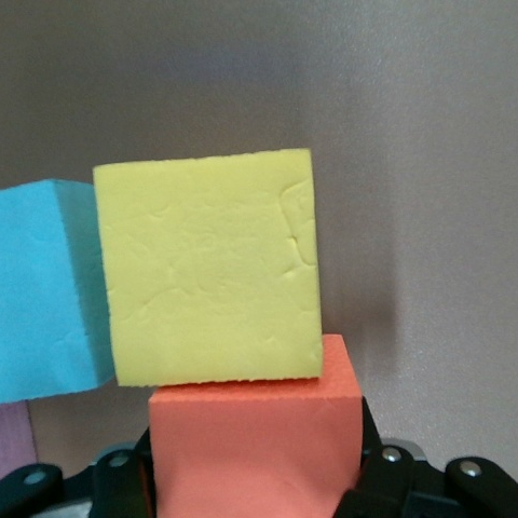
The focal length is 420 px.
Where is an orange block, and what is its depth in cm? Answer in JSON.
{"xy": [244, 448], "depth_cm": 11.4}
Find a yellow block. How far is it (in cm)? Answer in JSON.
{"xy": [208, 237], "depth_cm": 11.1}
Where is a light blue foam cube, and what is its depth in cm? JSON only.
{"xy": [26, 294], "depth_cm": 11.4}
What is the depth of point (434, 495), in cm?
10.3
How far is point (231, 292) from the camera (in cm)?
11.2
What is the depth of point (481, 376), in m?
0.17
